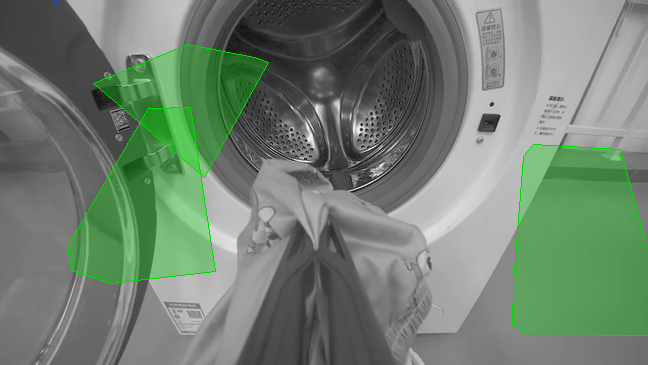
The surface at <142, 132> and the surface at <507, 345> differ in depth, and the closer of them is the surface at <142, 132>.
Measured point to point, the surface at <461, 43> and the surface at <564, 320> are 68.2 centimeters apart.
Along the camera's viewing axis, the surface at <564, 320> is 54.3 centimeters out.
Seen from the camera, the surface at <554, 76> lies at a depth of 26.2 centimeters.
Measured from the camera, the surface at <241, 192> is 36.2 centimeters away.
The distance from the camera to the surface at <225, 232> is 37.5 centimeters.
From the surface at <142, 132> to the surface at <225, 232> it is 17.6 centimeters.
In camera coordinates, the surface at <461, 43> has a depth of 26.2 centimeters.
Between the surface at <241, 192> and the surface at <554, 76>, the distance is 40.6 centimeters.
